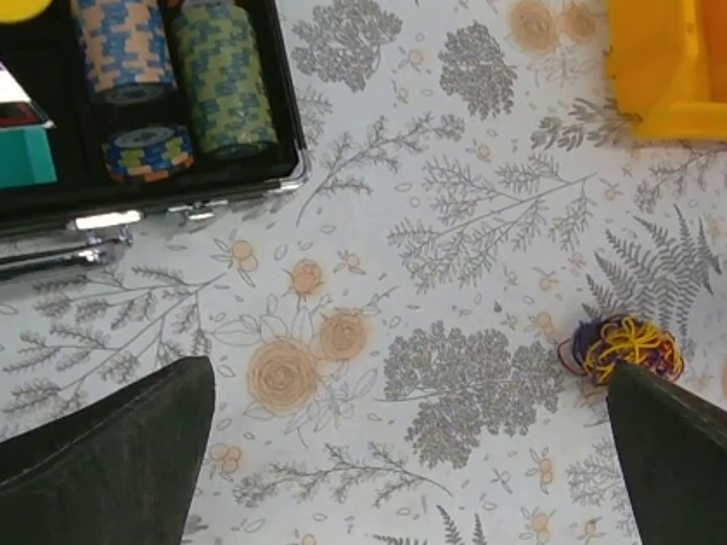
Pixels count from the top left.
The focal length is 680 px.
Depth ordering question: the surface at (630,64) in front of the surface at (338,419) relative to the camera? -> no
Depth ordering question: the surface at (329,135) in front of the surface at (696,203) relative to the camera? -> yes
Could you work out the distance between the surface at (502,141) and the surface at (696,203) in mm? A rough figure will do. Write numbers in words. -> one hundred eighty millimetres
